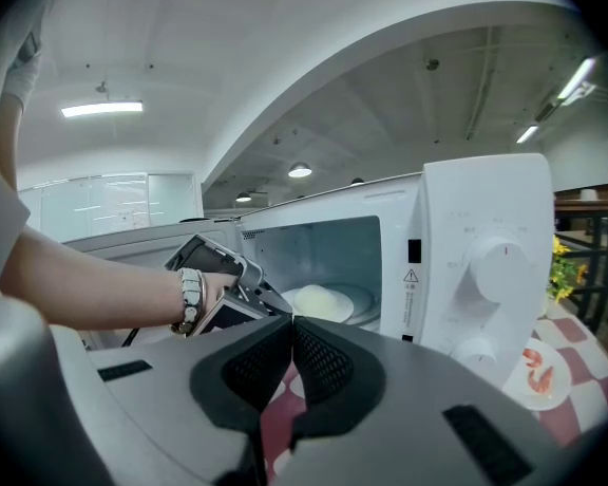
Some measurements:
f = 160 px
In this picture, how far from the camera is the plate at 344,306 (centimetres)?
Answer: 28.4 centimetres
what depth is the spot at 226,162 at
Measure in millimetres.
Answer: 2195 millimetres
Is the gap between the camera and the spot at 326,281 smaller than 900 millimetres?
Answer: Yes
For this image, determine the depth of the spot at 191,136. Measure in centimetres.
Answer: 252.6 centimetres
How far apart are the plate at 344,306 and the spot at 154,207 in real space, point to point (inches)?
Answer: 138.8 inches
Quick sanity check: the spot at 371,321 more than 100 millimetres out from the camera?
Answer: Yes
